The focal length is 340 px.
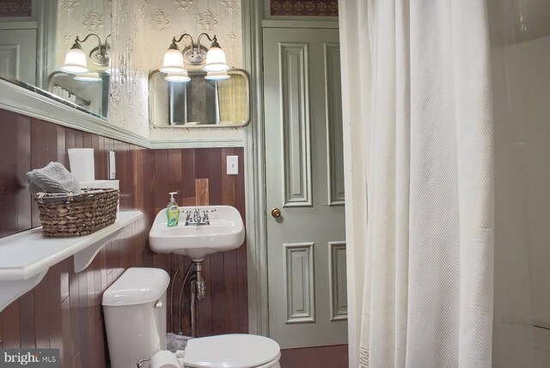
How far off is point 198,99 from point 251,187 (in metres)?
0.66

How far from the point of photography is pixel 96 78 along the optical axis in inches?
49.8

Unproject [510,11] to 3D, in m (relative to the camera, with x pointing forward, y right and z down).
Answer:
(0.92, 0.63, -0.46)

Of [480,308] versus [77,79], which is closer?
[480,308]

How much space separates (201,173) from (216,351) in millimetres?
1136

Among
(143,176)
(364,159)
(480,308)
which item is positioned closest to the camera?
(480,308)

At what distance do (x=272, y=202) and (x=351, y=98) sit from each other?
104 cm

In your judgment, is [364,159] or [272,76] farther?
[272,76]

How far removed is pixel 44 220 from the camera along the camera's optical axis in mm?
768

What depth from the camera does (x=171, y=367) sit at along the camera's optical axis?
1218 millimetres

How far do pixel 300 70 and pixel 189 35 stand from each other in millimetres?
745

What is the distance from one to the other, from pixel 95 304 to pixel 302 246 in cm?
130

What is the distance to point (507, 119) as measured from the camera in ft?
3.04

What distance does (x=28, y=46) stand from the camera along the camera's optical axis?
847mm

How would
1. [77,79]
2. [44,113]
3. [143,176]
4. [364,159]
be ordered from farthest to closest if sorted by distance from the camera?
[143,176] → [364,159] → [77,79] → [44,113]

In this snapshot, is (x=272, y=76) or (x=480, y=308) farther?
(x=272, y=76)

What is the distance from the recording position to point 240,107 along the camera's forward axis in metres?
2.24

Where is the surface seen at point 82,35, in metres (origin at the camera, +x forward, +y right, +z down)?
(1.16, -0.65, -0.50)

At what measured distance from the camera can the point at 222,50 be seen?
86.4 inches

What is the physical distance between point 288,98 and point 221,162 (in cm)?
61

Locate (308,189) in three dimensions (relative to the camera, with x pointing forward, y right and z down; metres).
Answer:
(2.27, 0.22, 0.04)

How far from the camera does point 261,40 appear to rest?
2.25 metres

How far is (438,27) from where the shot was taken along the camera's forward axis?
0.88 metres
